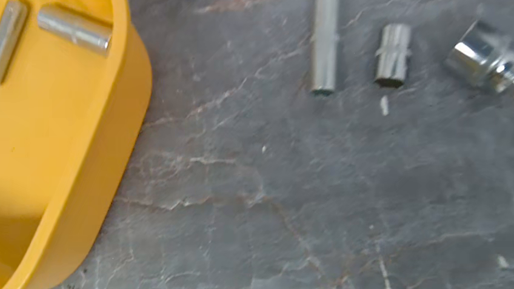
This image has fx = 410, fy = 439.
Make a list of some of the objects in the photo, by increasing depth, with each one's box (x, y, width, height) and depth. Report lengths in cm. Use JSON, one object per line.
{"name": "silver metal socket", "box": [375, 23, 37, 65], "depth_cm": 19.1}
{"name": "silver metal socket", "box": [37, 4, 75, 52], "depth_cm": 21.8}

